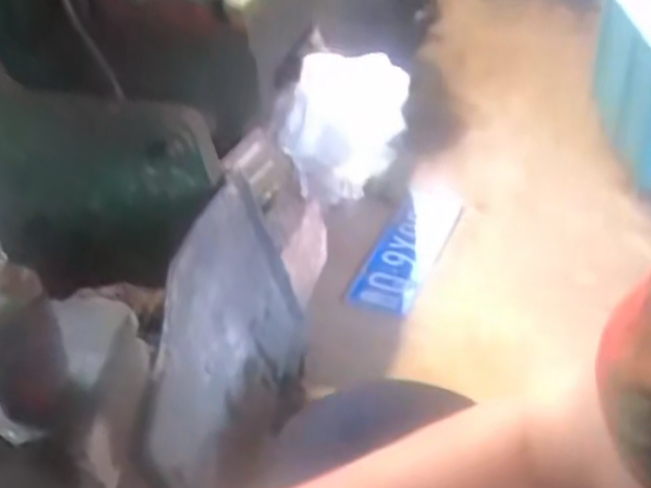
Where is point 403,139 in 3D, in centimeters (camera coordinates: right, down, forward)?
(15.7, -21.2, 166.0)

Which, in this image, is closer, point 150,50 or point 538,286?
point 150,50

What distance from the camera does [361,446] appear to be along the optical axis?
1.179 metres

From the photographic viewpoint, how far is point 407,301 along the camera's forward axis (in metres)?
1.567

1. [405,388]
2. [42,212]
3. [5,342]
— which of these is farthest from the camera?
[42,212]

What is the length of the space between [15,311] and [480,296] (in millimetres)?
1001

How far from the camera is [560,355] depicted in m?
1.625

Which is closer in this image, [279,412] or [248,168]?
[279,412]

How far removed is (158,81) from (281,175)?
306 mm

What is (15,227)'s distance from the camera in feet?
5.542

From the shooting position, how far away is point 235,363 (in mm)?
1343

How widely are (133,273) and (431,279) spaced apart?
0.586 metres

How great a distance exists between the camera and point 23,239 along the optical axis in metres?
1.700

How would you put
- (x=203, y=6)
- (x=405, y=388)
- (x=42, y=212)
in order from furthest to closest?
(x=42, y=212), (x=203, y=6), (x=405, y=388)

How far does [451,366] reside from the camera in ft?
5.253

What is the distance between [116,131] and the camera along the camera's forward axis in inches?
54.04

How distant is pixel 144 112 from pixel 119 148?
11.7 cm

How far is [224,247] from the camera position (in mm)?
1356

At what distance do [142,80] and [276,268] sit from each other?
40.4cm

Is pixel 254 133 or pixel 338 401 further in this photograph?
pixel 254 133

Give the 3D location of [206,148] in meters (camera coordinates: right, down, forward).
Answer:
(-0.194, -0.155, 1.348)

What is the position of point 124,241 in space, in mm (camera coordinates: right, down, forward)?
(-380, -5, 1582)

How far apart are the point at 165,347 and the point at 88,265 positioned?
2.108 ft
